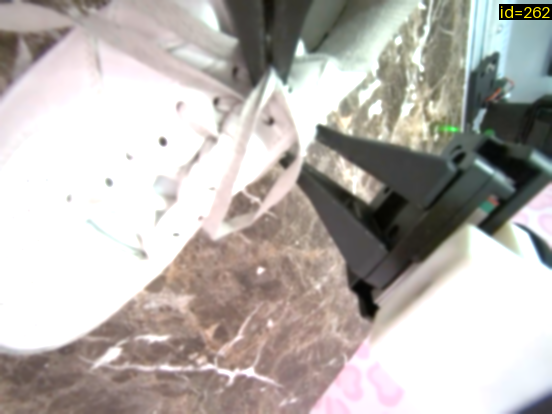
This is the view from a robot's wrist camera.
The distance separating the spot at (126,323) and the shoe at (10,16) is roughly 7.3 inches.
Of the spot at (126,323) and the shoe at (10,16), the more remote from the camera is the spot at (126,323).
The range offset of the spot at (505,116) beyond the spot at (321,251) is 3.5 inches.
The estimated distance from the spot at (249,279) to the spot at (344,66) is 8.0 inches.
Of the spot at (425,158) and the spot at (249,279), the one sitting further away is the spot at (249,279).
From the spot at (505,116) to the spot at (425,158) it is 17.4 inches.
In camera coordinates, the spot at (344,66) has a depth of 3.8 inches.
